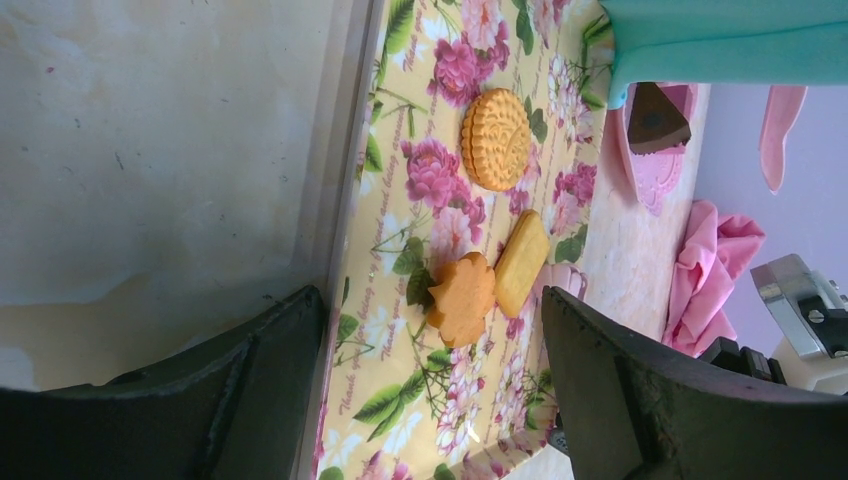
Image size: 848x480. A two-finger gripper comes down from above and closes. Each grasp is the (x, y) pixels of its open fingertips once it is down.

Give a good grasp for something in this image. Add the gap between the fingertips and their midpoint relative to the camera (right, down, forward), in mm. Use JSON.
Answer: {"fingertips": [[431, 365], [467, 227]], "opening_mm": 66, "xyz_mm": [9, 26, 201]}

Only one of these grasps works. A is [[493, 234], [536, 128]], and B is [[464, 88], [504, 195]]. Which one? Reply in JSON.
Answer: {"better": "B", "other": "misses"}

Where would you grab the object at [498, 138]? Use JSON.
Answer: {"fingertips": [[488, 65], [489, 211]]}

